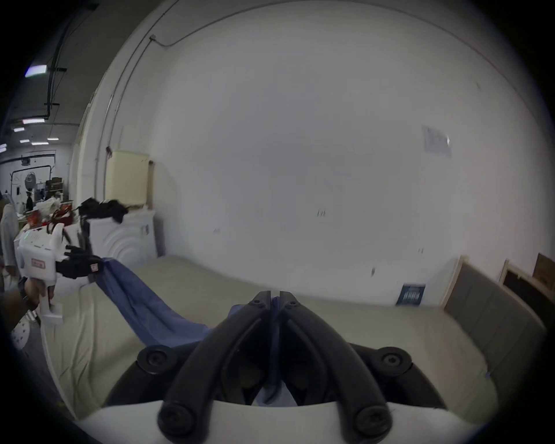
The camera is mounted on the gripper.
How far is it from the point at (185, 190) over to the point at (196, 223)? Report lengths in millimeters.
About 266 millimeters.
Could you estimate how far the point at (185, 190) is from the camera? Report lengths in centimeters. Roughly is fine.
About 108 centimeters.
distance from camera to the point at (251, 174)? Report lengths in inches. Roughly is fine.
About 36 inches.
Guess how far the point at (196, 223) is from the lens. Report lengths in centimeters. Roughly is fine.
About 108 centimeters.
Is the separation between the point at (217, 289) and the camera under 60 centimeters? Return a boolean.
False
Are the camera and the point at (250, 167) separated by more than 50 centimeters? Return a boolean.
True
